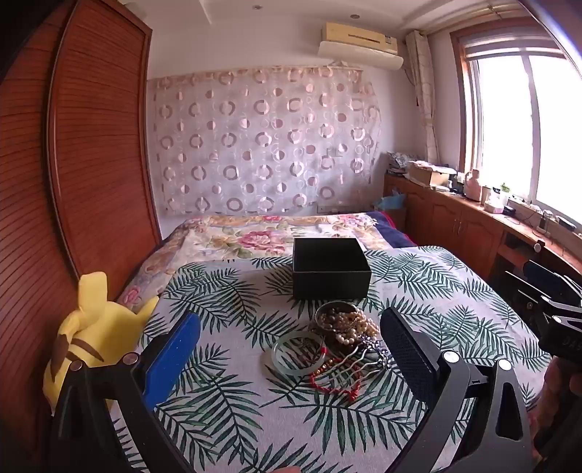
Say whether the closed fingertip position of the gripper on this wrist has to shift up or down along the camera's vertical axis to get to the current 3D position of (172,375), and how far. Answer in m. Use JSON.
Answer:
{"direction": "down", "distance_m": 0.019}

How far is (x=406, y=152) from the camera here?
209.4 centimetres

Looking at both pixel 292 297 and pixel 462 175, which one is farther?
pixel 462 175

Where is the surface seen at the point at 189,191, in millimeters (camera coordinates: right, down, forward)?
(-1008, -557, 2034)

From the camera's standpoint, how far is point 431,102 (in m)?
1.528

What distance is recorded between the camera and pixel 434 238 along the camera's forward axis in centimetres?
153.7

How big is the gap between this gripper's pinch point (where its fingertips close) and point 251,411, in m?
0.163

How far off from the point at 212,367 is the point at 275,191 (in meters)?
2.039

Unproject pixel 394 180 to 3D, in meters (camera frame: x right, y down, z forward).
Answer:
(1.052, -0.681, 2.022)

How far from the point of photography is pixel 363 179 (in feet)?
7.112

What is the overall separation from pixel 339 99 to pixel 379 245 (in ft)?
5.139

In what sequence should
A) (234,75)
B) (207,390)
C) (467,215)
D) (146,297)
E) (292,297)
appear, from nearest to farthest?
(207,390)
(292,297)
(146,297)
(467,215)
(234,75)

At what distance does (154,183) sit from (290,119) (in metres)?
1.492

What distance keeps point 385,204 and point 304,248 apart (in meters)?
1.683

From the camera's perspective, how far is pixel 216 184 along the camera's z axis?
204.7cm

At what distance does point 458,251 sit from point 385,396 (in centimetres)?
153.8

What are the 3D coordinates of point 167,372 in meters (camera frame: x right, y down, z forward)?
(-0.049, 0.050, 0.070)

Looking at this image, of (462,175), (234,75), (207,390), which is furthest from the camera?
(234,75)

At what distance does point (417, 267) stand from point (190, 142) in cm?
213.6

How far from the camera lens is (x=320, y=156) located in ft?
6.743

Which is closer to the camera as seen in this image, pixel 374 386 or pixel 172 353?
pixel 172 353

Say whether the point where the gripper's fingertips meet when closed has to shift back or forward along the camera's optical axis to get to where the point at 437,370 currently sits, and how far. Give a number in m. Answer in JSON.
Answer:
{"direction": "back", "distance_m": 0.074}

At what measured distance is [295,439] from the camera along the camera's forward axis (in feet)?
0.540

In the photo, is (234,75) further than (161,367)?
Yes

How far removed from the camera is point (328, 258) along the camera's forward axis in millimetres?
456

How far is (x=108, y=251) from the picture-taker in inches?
28.88

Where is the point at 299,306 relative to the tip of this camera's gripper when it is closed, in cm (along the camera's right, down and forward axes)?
(1.5, 6.1, 22.5)
